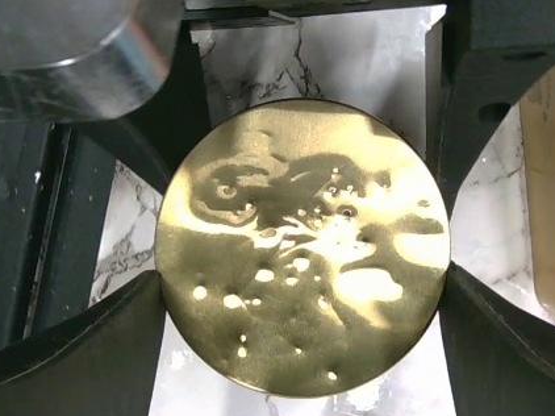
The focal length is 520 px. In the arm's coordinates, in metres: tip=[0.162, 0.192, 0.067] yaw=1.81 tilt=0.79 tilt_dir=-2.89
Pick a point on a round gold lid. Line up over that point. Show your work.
Round gold lid: pixel (304, 225)
Where the gripper would land: (303, 280)
Offset right in the picture ≈ 0.001 m
Offset up in the picture ≈ 0.017 m
Picture right, in the arm's axes = (cos(yaw), sin(yaw)) = (cos(1.81), sin(1.81)) = (-0.237, 0.972)
Picture up, in the arm's axes = (-sin(yaw), cos(yaw)) = (-0.972, -0.237)
Move = offset right × picture right + offset up × picture up = 0.001 × (-0.237, 0.972) + 0.017 × (-0.972, -0.237) = (-0.017, -0.003) m
New position = tip + move = (0.162, 0.192) + (-0.017, -0.003) = (0.145, 0.189) m
Distance to move = √((-0.017)² + (-0.003)²) = 0.017 m
Lined up to begin with (within 0.02 m)? 0.017 < 0.02, so yes
